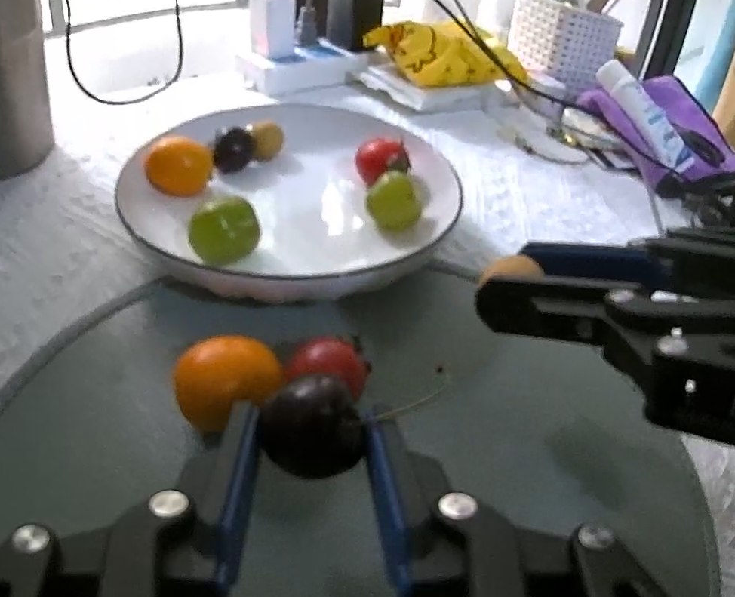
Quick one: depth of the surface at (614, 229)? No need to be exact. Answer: Somewhere near 0.29 metres.
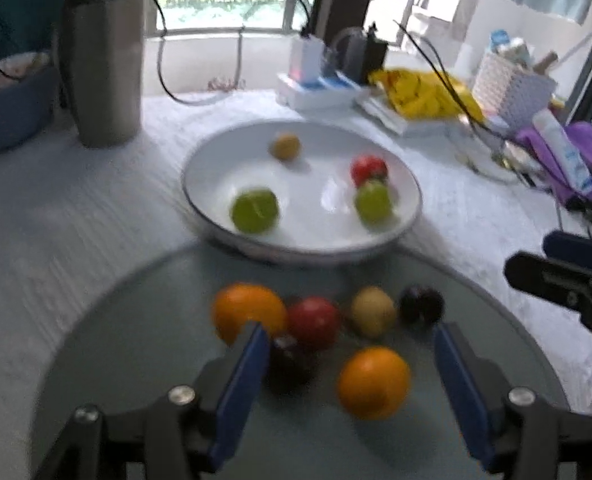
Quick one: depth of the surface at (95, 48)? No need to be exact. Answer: Somewhere near 0.23 metres.
